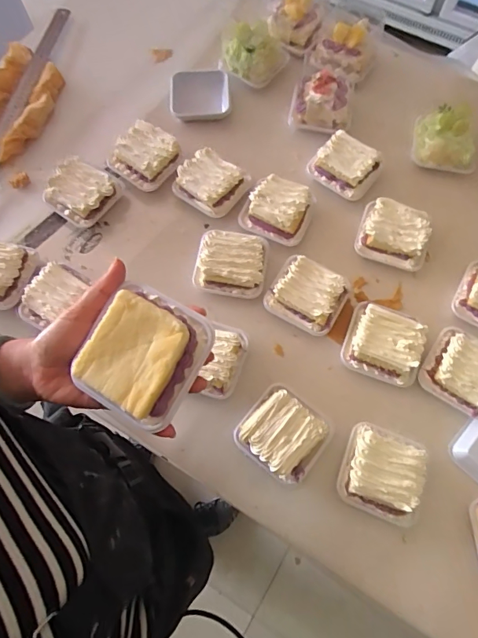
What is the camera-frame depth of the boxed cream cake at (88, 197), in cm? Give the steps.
Opposite edges: (53, 171), (108, 210)
Physical size parallel to the image plane ≈ 10.2 cm
Size in the image = √((108 - 53)² + (210 - 171)²) = 67 px
Focal length ≈ 440 px
Distance from the camera = focal length × physical size / size in the image = 440 × 10.2 / 67 = 67.0 cm
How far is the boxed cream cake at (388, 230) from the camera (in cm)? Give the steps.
Opposite edges: (360, 222), (428, 243)
Physical size parallel to the image plane ≈ 10.2 cm
Size in the image = √((428 - 360)² + (243 - 222)²) = 71 px
Distance from the camera = focal length × physical size / size in the image = 440 × 10.2 / 71 = 63.2 cm
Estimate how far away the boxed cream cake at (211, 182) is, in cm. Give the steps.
Opposite edges: (179, 165), (237, 202)
Physical size parallel to the image plane ≈ 10.4 cm
Size in the image = √((237 - 179)² + (202 - 165)²) = 69 px
Distance from the camera = focal length × physical size / size in the image = 440 × 10.4 / 69 = 66.3 cm
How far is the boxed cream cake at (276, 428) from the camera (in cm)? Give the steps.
Opposite edges: (250, 409), (314, 462)
Physical size parallel to the image plane ≈ 10.1 cm
Size in the image = √((314 - 250)² + (462 - 409)²) = 83 px
Distance from the camera = focal length × physical size / size in the image = 440 × 10.1 / 83 = 53.5 cm
